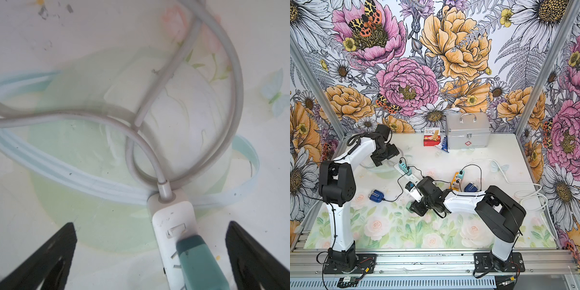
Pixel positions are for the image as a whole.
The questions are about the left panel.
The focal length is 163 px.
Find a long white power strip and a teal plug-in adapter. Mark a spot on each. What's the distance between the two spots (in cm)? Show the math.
Long white power strip: pixel (160, 221), depth ≈ 14.7 cm
Teal plug-in adapter: pixel (197, 263), depth ≈ 13.0 cm
Difference in the image plane ≈ 3.8 cm
Depth difference = 14.7 - 13.0 = 1.7 cm
Straight-line distance = √(difference in the image plane² + depth difference²) = √(3.8² + 1.7²) = 4.2 cm
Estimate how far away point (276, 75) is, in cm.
17.1
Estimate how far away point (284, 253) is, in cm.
22.2
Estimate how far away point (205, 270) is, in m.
0.12
